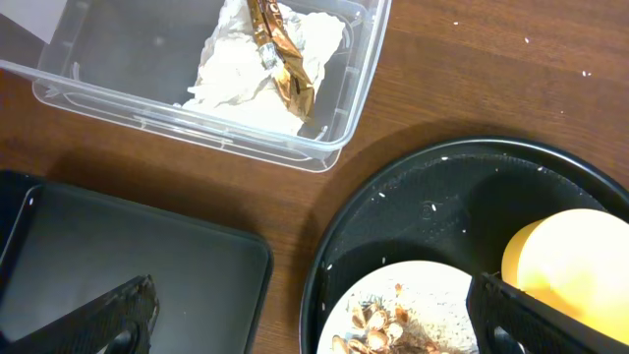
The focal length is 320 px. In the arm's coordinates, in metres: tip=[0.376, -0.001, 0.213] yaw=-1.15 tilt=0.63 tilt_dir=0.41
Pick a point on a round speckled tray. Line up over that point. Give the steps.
Round speckled tray: at (439, 209)
Where the gripper would land: (311, 250)
Gap right in the picture ≈ 0.128 m
Gap up in the picture ≈ 0.041 m
Picture right, in the arm's axes = (cos(yaw), sin(yaw)) = (cos(-1.15), sin(-1.15)) = (0.408, -0.913)
Picture up, in the arm's axes = (-sin(yaw), cos(yaw)) = (0.913, 0.408)
Move = gap right × picture right + gap up × picture up = 0.128 × (0.408, -0.913) + 0.041 × (0.913, 0.408) = (0.090, -0.100) m
Target = tip + move = (0.376, -0.001) + (0.090, -0.100) = (0.466, -0.101) m
Length of the move = √(0.090² + (-0.100)²) = 0.135 m
Lined up before the move (within 0.02 m)? 0.135 ≥ 0.02, so no
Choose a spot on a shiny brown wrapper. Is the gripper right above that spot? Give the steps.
Shiny brown wrapper: at (293, 84)
Where the gripper would land: (311, 250)
Gap right in the picture ≈ -0.018 m
Gap up in the picture ≈ 0.153 m
Picture right, in the arm's axes = (cos(yaw), sin(yaw)) = (cos(-1.15), sin(-1.15)) = (0.408, -0.913)
Picture up, in the arm's axes = (-sin(yaw), cos(yaw)) = (0.913, 0.408)
Move = gap right × picture right + gap up × picture up = -0.018 × (0.408, -0.913) + 0.153 × (0.913, 0.408) = (0.132, 0.079) m
Target = tip + move = (0.376, -0.001) + (0.132, 0.079) = (0.508, 0.078) m
Length of the move = √(0.132² + 0.079²) = 0.154 m
Lined up (within 0.02 m)? 0.154 ≥ 0.02, so no
